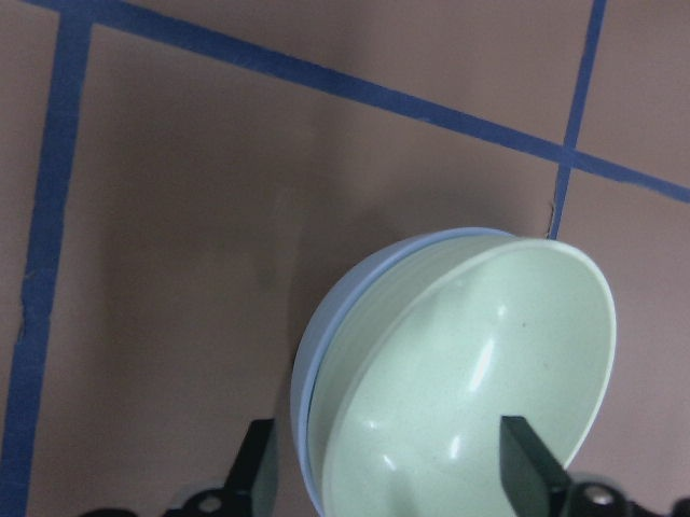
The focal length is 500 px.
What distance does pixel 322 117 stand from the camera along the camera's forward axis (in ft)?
0.70

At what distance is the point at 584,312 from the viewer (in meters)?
0.21

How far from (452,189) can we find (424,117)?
0.04m

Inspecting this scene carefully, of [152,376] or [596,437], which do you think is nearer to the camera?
[152,376]

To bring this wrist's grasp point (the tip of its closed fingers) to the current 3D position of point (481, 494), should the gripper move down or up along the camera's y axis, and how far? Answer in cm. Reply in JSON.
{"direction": "down", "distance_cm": 4.9}

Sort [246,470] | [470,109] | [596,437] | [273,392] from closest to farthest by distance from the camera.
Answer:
[246,470] → [273,392] → [470,109] → [596,437]

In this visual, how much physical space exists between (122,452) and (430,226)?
0.17m

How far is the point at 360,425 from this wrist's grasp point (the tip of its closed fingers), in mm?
69

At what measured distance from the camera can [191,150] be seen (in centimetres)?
19.2

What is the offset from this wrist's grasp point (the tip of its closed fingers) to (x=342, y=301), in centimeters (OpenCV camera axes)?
(-1.4, -4.4, 1.0)

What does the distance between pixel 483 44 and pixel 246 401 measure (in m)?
0.20

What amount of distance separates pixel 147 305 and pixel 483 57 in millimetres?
191

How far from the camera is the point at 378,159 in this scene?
0.743ft

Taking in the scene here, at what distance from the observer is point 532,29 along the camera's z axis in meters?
0.25

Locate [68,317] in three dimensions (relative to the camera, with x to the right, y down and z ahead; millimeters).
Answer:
(-102, 21, 182)

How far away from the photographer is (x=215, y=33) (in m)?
0.19

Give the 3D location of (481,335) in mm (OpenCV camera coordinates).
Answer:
(65, 36, 242)

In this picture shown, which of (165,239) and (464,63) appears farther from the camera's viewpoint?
(464,63)

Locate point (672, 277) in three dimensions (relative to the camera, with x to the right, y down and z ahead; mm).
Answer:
(220, 11, 339)

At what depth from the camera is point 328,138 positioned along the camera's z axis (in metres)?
0.21

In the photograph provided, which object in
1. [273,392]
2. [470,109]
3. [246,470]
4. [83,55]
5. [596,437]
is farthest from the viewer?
[596,437]

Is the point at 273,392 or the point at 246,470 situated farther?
the point at 273,392

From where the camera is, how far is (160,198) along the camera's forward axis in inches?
7.46

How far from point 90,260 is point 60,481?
3.40 inches

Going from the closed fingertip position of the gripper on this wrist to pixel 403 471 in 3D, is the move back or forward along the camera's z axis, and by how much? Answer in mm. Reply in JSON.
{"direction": "forward", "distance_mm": 68}

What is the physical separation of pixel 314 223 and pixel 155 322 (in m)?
0.08

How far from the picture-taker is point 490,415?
24.1 cm
